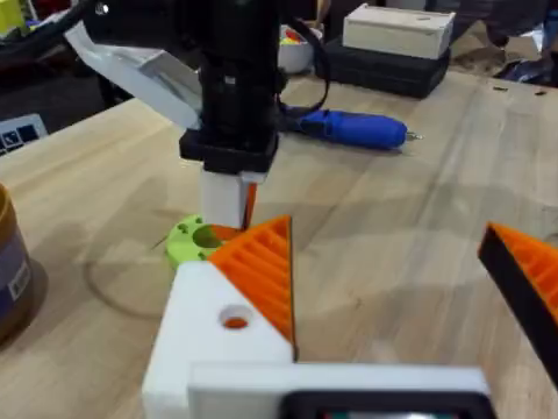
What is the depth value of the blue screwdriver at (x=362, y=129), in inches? I'd estimate 23.5 in.
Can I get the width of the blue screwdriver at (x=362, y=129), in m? It measures about 0.044 m.
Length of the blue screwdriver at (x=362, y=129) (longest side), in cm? 20.1 cm, roughly.
